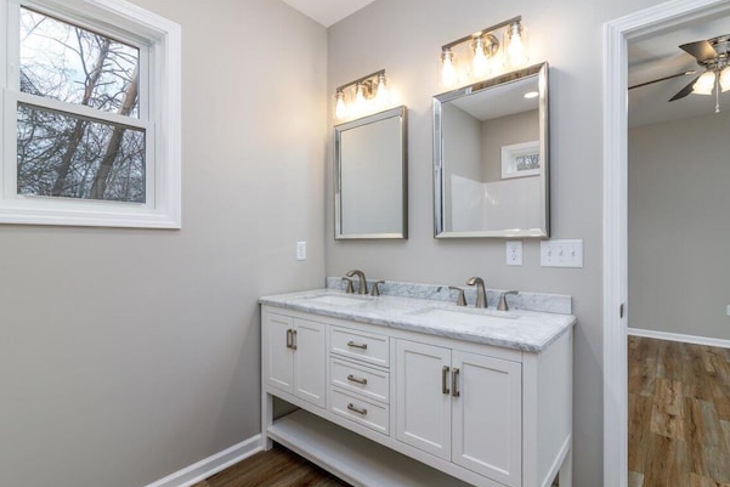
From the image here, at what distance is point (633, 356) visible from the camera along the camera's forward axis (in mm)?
3787

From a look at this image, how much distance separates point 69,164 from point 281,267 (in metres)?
1.15

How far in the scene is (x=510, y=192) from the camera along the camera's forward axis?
5.83 feet

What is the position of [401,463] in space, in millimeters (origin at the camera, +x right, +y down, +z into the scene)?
(177, 1070, 1762)

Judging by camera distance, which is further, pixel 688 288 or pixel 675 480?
pixel 688 288

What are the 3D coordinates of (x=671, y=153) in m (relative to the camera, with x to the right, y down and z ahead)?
(3.67, -1.08, 4.35)

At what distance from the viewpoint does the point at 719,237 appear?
405 cm

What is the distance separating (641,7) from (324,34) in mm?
1885

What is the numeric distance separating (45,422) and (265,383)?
38.3 inches

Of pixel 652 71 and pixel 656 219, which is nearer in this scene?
pixel 652 71

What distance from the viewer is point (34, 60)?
4.93ft

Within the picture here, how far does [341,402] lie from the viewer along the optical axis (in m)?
1.72

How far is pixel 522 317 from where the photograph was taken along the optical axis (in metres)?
1.56

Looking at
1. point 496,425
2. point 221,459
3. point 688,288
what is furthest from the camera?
point 688,288

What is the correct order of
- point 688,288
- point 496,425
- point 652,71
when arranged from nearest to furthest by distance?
point 496,425 < point 652,71 < point 688,288

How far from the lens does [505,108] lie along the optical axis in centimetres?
179

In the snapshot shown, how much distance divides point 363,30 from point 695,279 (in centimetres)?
466

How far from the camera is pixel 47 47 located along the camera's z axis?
1.54 meters

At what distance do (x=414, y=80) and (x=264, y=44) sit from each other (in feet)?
3.09

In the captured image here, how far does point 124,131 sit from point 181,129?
0.25 m

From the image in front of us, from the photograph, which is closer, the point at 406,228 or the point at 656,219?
the point at 406,228

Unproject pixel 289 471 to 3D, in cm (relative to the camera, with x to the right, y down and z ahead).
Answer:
(-40, 120, 191)

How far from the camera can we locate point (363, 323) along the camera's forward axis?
1623 millimetres
